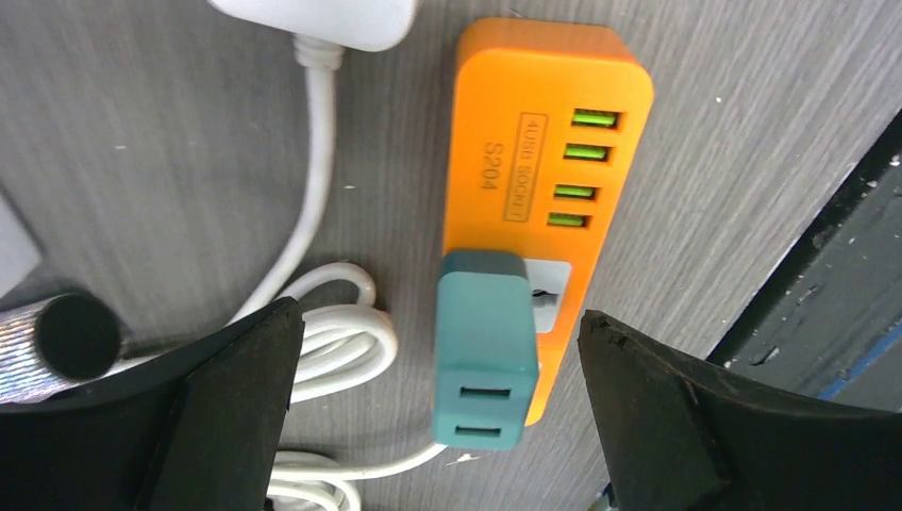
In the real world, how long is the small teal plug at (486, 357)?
5.6 centimetres
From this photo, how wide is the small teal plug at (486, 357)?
2.5 centimetres
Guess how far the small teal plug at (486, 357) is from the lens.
11.3 centimetres
